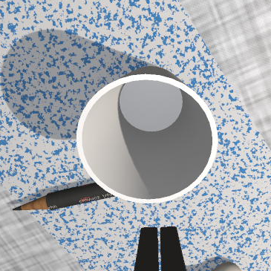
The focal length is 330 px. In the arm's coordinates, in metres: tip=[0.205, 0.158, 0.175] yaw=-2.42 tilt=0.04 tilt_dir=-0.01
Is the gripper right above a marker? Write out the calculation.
Marker: at (68, 197)
Going straight down, the gripper lands at: (160, 101)
Gap right in the image ~ -0.079 m
Gap up in the image ~ -0.081 m
Image right, in the arm's axes = (cos(yaw), sin(yaw)) = (cos(-2.42), sin(-2.42)) = (-0.751, -0.661)
Image up, in the arm's axes = (-sin(yaw), cos(yaw)) = (0.661, -0.751)
Move = gap right * image right + gap up * image up = -0.079 * (-0.751, -0.661) + (-0.081) * (0.661, -0.751) = (0.006, 0.113) m
New position = tip + move = (0.205, 0.158) + (0.006, 0.113) = (0.211, 0.271) m
Length of the move = sqrt(0.006**2 + 0.113**2) = 0.113 m
Lined up (within 0.02 m)? 0.113 >= 0.02, so no
